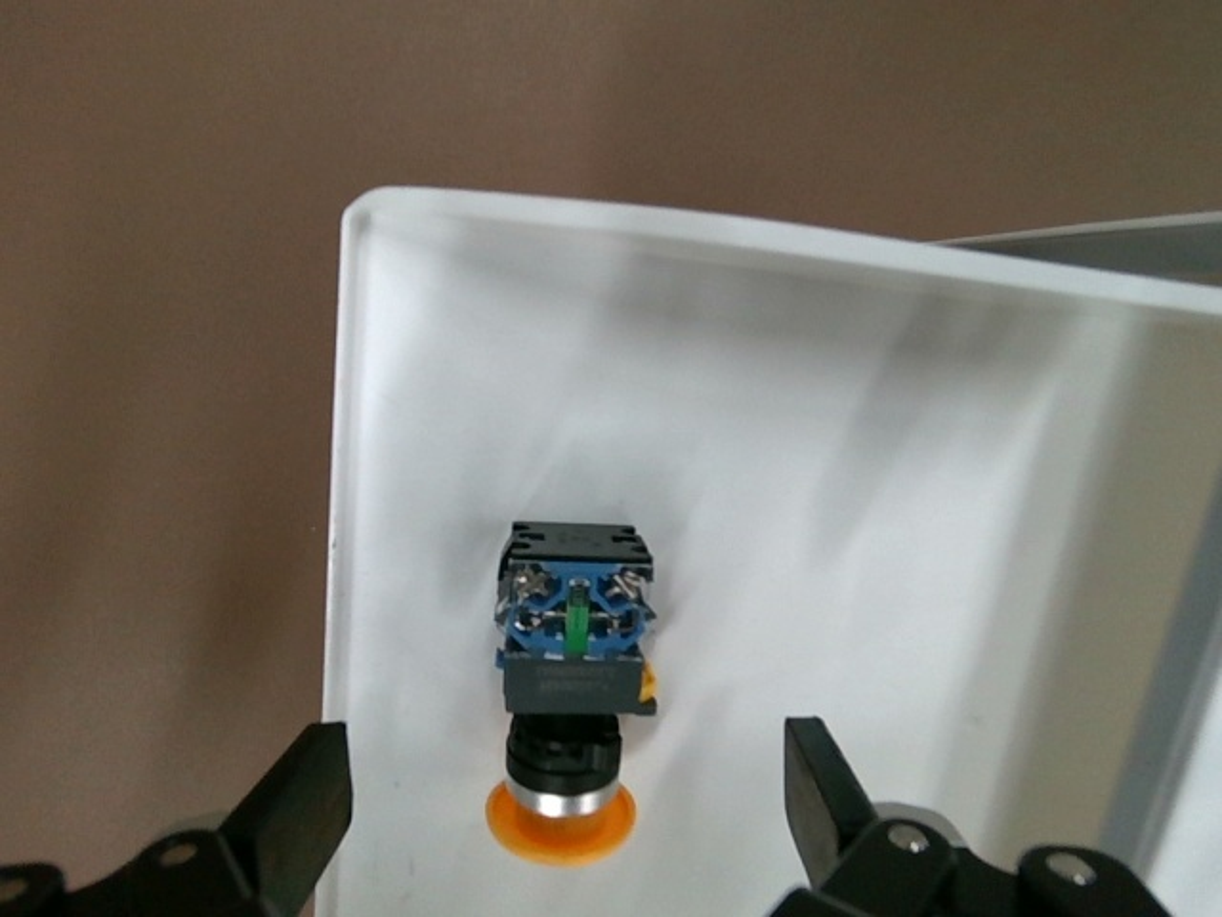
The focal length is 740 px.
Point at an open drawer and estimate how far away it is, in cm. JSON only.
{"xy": [802, 478], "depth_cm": 19.9}
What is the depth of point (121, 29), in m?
0.330
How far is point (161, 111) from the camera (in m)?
0.340
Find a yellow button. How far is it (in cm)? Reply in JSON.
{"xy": [573, 707], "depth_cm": 18.6}
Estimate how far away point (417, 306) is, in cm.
16.9
